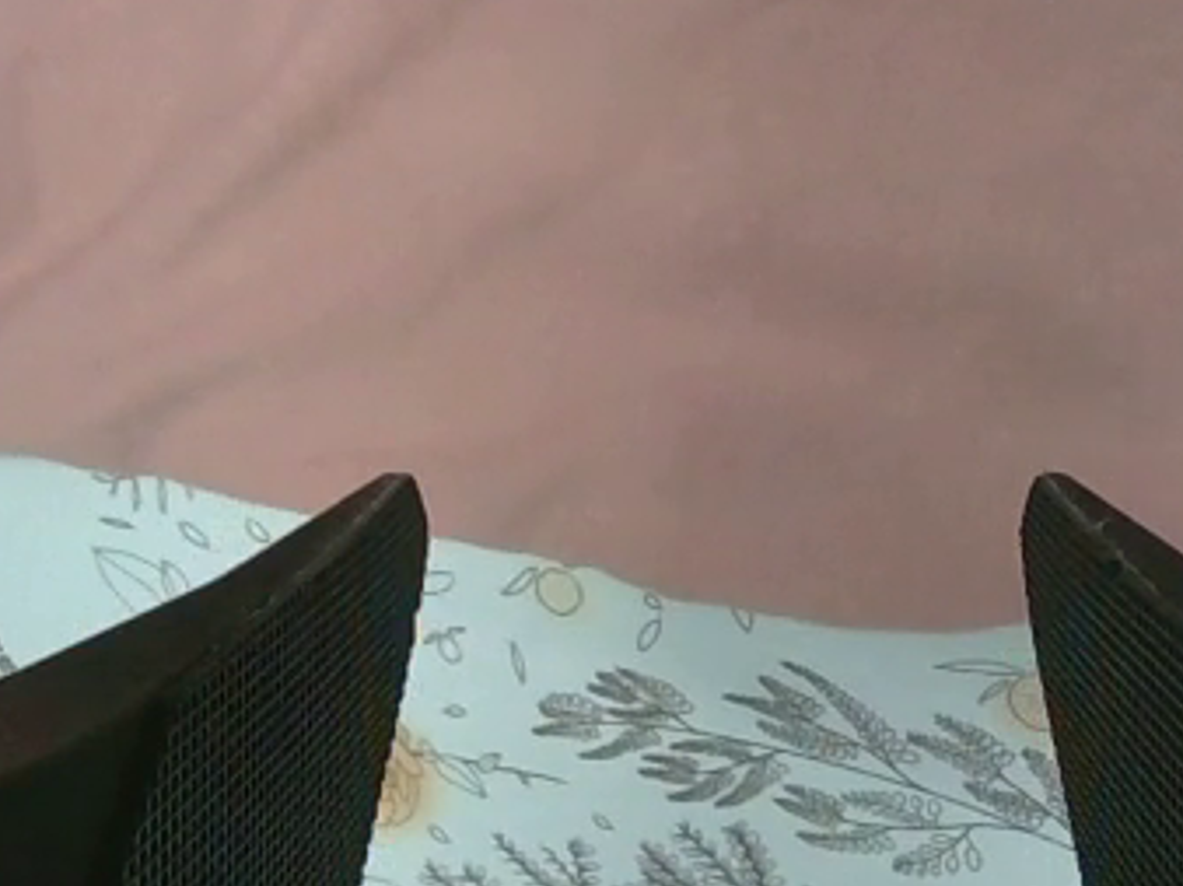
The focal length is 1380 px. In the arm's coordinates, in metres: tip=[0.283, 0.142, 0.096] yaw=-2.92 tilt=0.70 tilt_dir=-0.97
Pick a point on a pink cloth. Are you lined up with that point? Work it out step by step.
Pink cloth: pixel (719, 22)
Where the gripper would land if lowered straight down: (876, 333)
Offset right in the image ~ -0.026 m
Offset up in the image ~ 0.050 m
Image right, in the arm's axes = (cos(yaw), sin(yaw)) = (cos(-2.92), sin(-2.92)) = (-0.976, -0.220)
Image up, in the arm's axes = (-sin(yaw), cos(yaw)) = (0.220, -0.976)
Move = offset right * image right + offset up * image up = -0.026 * (-0.976, -0.220) + 0.050 * (0.220, -0.976) = (0.036, -0.043) m
Target = tip + move = (0.283, 0.142) + (0.036, -0.043) = (0.319, 0.099) m
Length of the move = sqrt(0.036**2 + (-0.043)**2) = 0.056 m
Lined up (within 0.02 m)? 0.056 >= 0.02, so no
